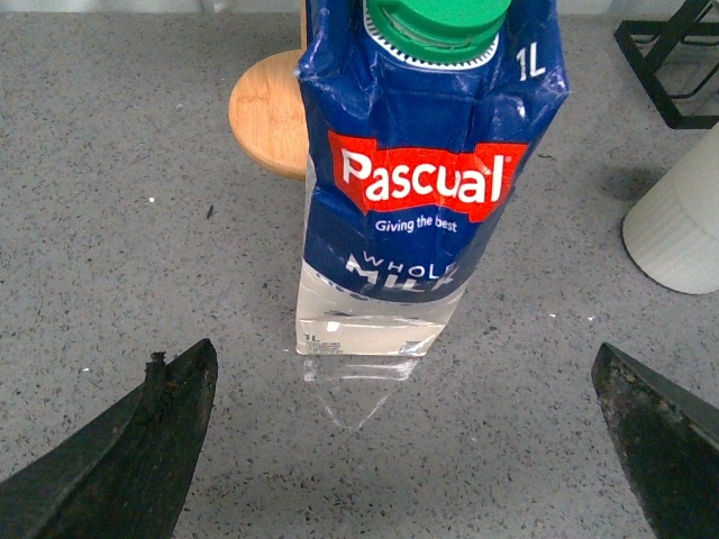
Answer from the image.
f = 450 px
the spot at column 243, row 19 range from camera	0.40 m
estimated depth of the spot at column 312, row 130	0.10 m
depth at the spot at column 62, row 253	0.27 m
the spot at column 493, row 404 camera depth	0.25 m
